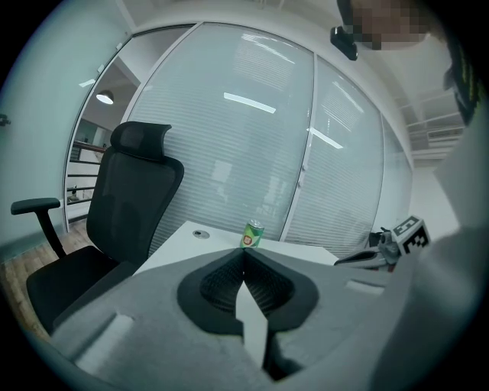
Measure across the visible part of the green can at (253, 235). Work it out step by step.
Real size ≈ 6.3 cm
Opposite edges: (243, 232), (260, 238)
Size in pixels = √((260 - 243)² + (238 - 232)²) = 18 px
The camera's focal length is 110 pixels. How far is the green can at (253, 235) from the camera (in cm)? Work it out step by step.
Distance from the camera = focal length × real size / size in pixels = 110 × 6.3 / 18 = 38.5 cm
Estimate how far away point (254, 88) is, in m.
0.528
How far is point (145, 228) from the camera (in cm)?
35.6
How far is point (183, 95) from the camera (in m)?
0.480
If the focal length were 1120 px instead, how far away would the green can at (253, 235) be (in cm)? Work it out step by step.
Distance from the camera = focal length × real size / size in pixels = 1120 × 6.3 / 18 = 392.0 cm
